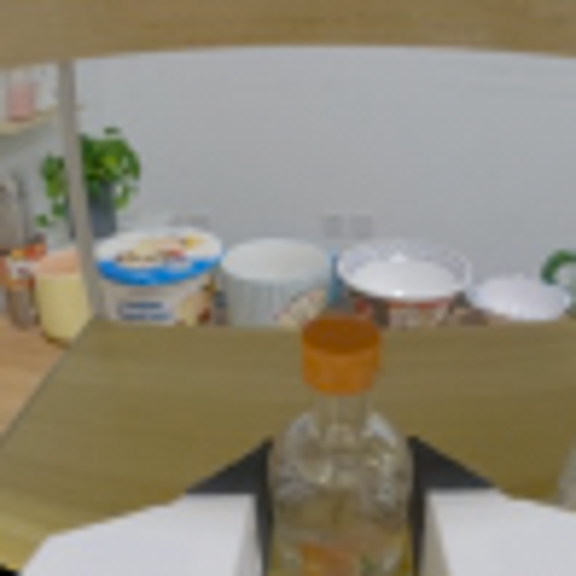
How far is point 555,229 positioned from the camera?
1.909 meters

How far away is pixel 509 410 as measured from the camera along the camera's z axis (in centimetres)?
22.1

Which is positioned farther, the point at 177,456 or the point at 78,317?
the point at 78,317

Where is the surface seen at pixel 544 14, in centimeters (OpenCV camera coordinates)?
(3.1, -3.2, 4.9)

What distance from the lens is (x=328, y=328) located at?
0.373 ft

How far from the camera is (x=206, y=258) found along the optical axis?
20.50 inches

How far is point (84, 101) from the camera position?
1662mm

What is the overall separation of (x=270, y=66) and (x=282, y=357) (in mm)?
1674

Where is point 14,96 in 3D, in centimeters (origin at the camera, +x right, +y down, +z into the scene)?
(-73.7, -47.1, 113.5)

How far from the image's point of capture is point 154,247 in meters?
0.549

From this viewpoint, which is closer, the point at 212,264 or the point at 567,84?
the point at 212,264

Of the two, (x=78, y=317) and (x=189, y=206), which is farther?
(x=189, y=206)

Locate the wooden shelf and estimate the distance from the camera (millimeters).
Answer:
(346, 8), 52 millimeters

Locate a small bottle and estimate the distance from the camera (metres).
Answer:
[340, 474], 0.115 metres

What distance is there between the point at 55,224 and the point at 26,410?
1.139 m

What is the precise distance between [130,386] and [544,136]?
1944 mm

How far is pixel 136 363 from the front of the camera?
0.269m

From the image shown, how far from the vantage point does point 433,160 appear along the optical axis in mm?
1826

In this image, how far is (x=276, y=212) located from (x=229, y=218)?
0.616ft
